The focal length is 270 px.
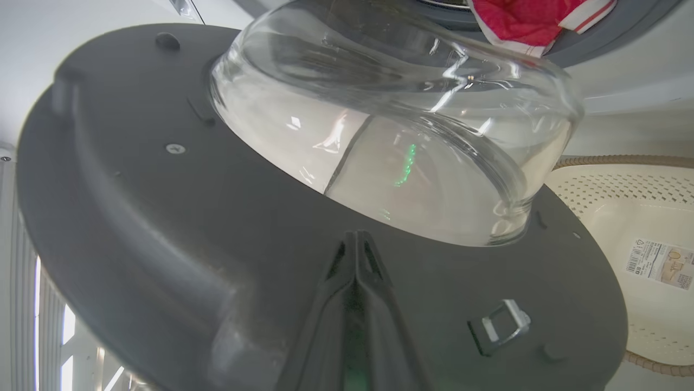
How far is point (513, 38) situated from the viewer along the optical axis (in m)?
0.265

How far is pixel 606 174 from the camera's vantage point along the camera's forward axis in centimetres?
35.0

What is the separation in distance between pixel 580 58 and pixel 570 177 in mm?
235

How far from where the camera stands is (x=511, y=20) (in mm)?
270

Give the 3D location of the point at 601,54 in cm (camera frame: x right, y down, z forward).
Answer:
(22.2, -12.3, 21.8)

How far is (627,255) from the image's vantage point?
0.366 meters

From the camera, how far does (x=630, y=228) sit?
1.215 feet

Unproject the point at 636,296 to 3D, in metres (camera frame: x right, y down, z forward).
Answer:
(0.404, 0.143, 0.343)

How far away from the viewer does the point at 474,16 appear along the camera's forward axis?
306 millimetres

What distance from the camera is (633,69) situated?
0.707 feet

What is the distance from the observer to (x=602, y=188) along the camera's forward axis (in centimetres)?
39.1

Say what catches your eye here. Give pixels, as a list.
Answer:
- glass bowl [390,124]
- latch hook [501,326]

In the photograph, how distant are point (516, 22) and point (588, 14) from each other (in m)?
0.071
